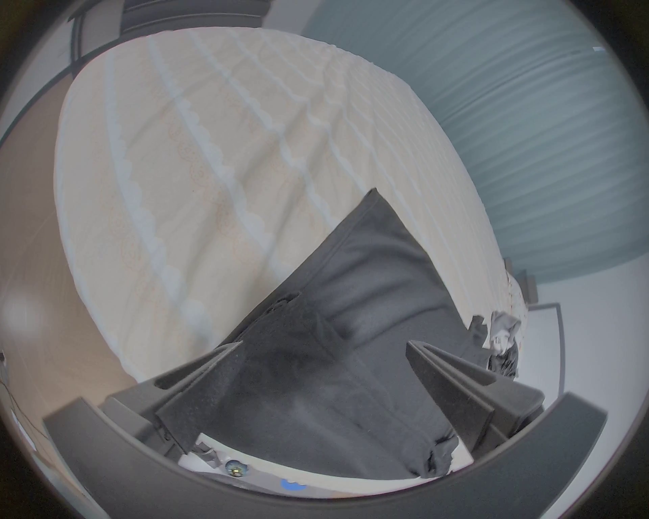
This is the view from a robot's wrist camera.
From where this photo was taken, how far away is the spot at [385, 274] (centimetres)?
20.3 centimetres.
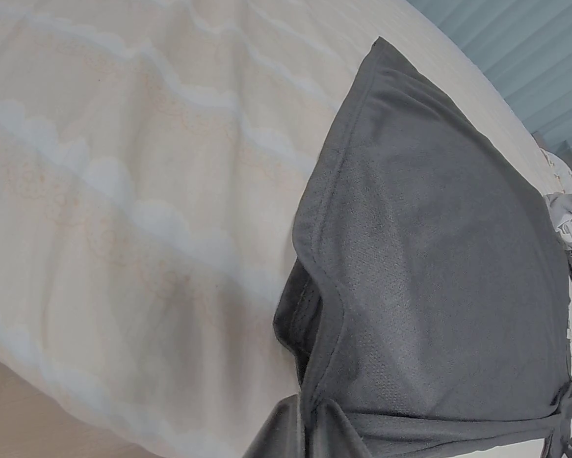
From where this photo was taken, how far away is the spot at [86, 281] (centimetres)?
8.2 centimetres.
